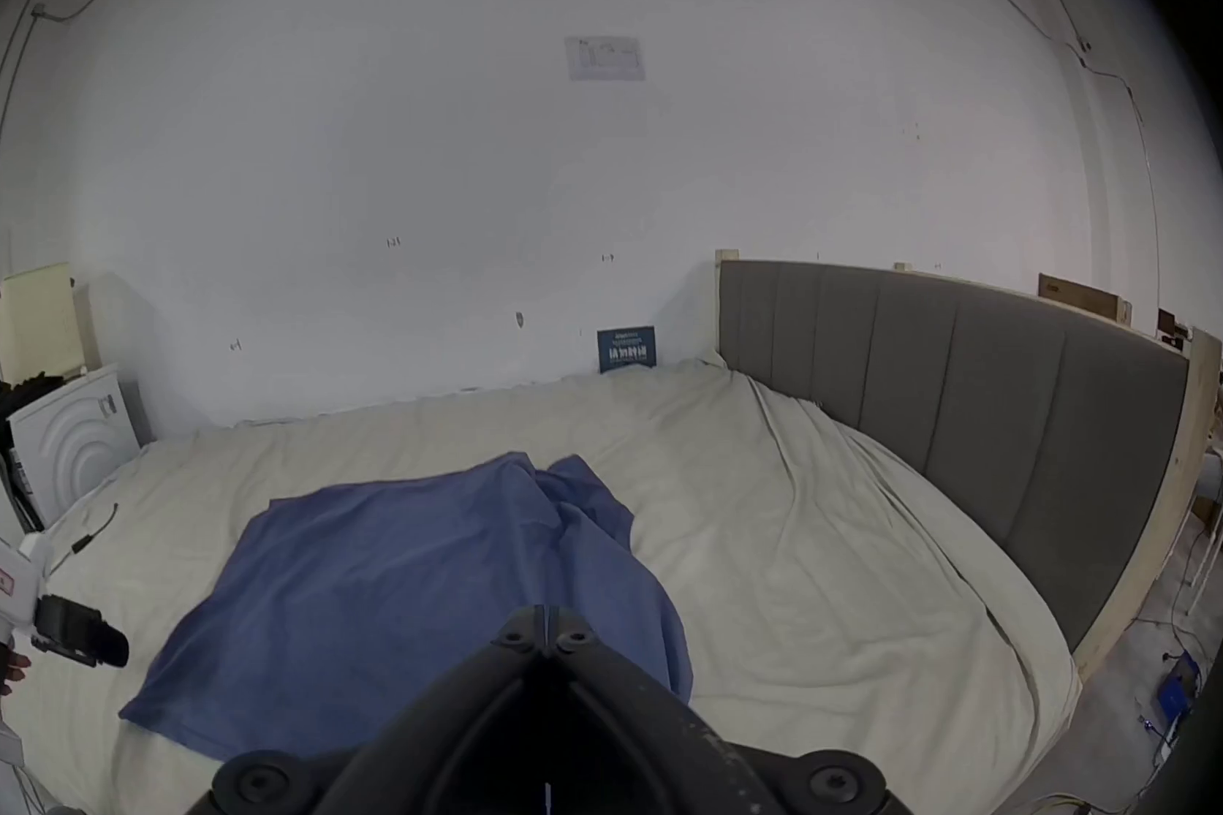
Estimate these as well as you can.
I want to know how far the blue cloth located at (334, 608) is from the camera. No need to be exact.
395 millimetres
